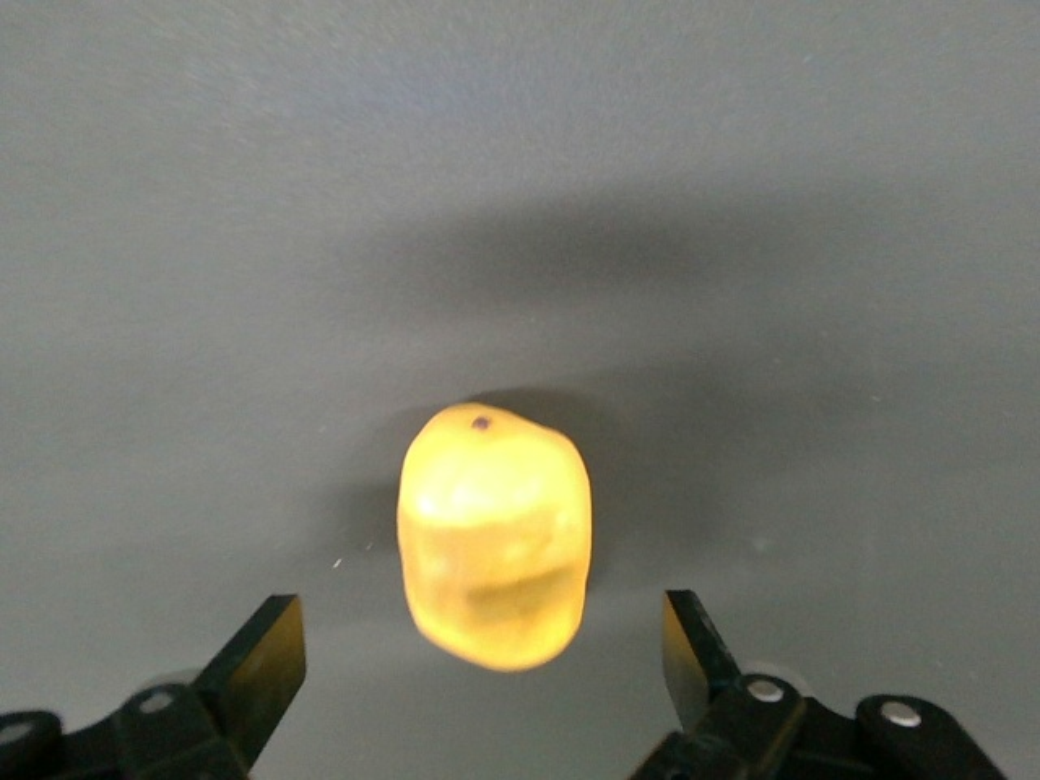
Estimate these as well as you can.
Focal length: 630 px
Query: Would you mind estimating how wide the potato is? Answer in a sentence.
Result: The physical width of the potato comes out to 61 millimeters.
